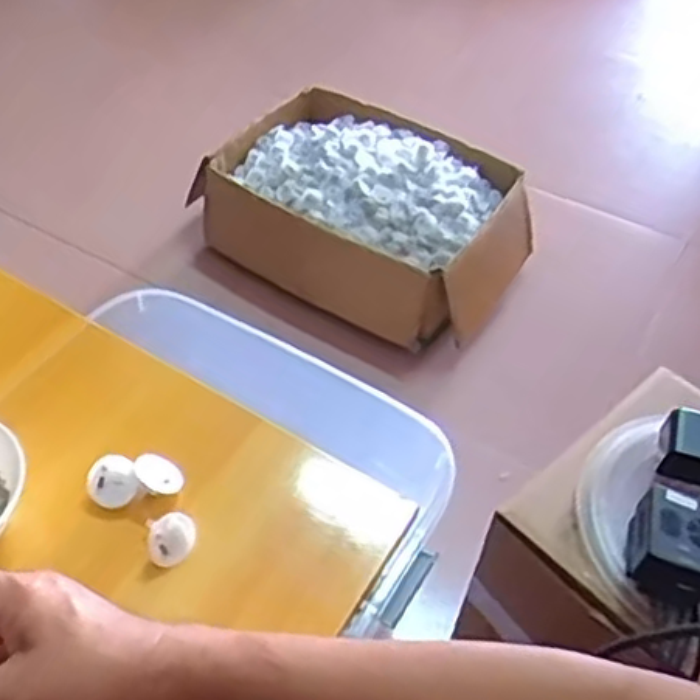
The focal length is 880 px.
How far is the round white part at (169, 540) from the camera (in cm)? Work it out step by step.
Endpoints: (170, 511), (170, 568)
Physical span ≈ 3.7 cm
Span in pixels = 568 − 511 = 57 px
Distance = focal length × physical span / span in pixels = 880 × 3.7 / 57 = 57.1 cm
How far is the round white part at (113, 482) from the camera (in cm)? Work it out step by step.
Endpoints: (112, 453), (112, 510)
Physical span ≈ 3.8 cm
Span in pixels = 510 − 453 = 57 px
Distance = focal length × physical span / span in pixels = 880 × 3.8 / 57 = 58.7 cm
